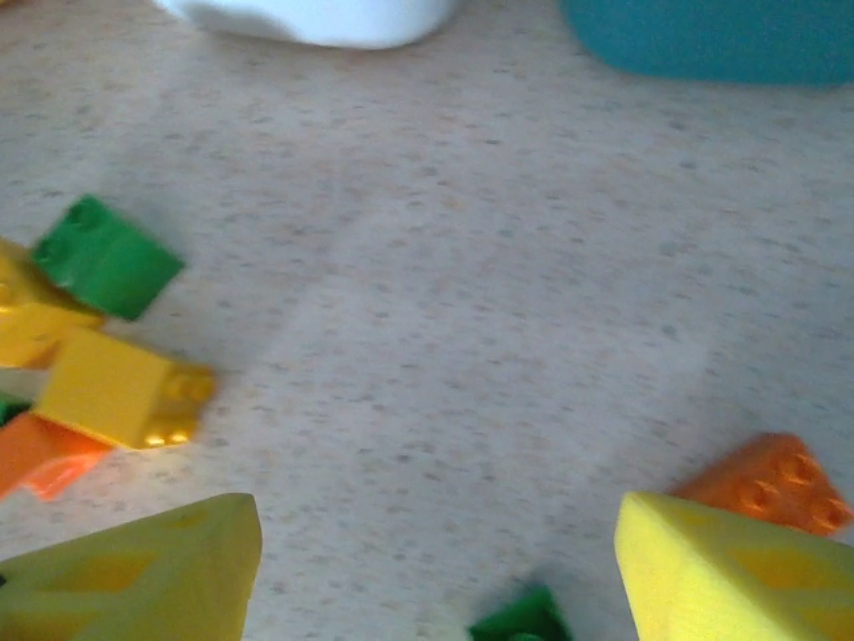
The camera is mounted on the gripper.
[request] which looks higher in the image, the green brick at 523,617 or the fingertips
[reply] In the image, the fingertips appear higher than the green brick at 523,617.
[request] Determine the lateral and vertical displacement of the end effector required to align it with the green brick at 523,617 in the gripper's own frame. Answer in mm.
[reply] The sideways and vertical offset from the gripper's axis to the green brick at 523,617 is 30 millimeters to the right and 91 millimeters down.
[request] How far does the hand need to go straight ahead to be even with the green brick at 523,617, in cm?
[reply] 4.4 centimeters.
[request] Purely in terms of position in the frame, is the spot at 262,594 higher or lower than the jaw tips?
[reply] In the frame, the spot at 262,594 appears lower than the jaw tips.
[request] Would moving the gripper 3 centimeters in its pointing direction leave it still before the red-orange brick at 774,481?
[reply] Yes.
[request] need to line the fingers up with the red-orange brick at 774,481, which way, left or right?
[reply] I'm going with right.
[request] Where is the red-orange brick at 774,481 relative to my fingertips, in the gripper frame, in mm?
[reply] Move the gripper 110 millimeters to the right, 47 millimeters down and 60 millimeters forward.
